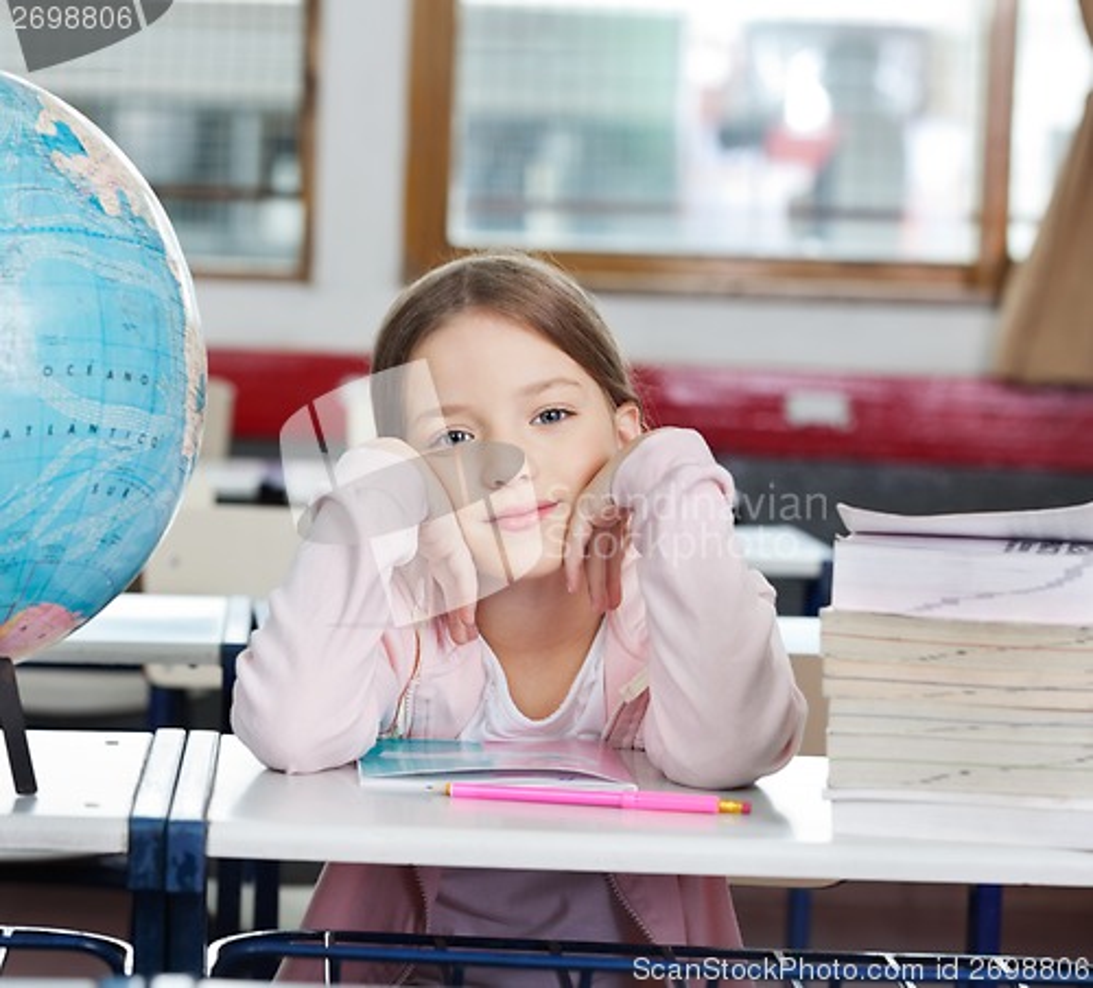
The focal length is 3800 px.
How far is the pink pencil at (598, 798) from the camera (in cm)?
172.6
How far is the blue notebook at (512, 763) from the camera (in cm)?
178.8
